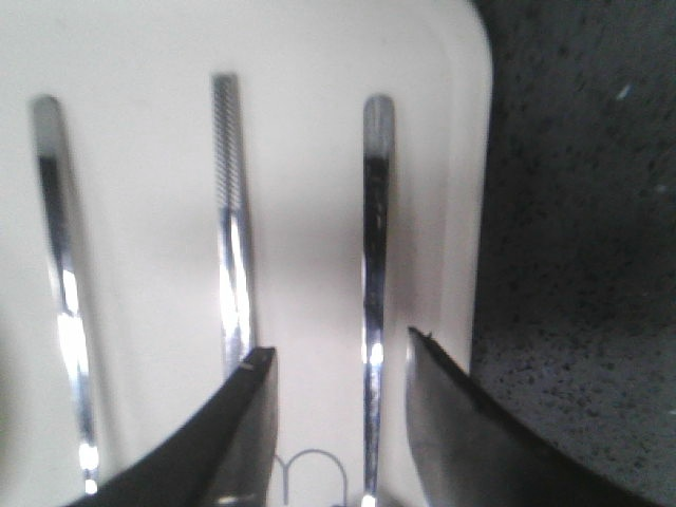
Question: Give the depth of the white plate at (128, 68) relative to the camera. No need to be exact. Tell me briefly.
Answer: Maybe 0.17 m.

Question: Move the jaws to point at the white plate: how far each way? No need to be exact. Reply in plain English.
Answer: 0.07 m left and 0.06 m up to line up with the white plate.

